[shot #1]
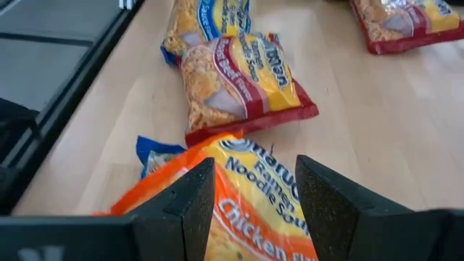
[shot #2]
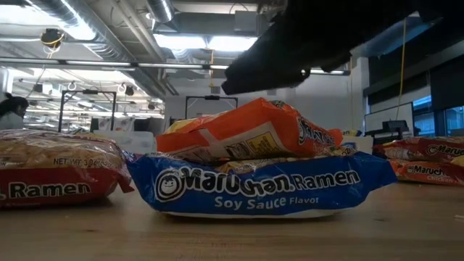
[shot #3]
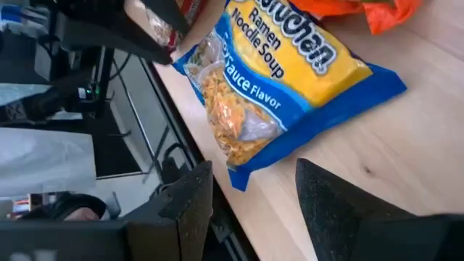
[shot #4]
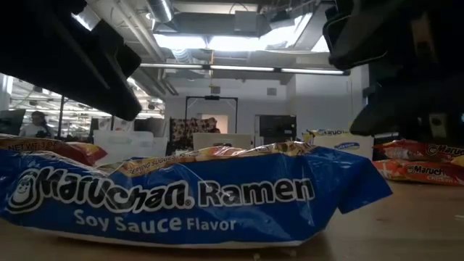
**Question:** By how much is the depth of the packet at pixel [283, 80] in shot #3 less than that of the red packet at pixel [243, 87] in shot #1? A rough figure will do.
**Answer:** 4 cm.

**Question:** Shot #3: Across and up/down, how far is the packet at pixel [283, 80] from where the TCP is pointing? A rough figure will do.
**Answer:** 2 cm to the right, 3 cm up.

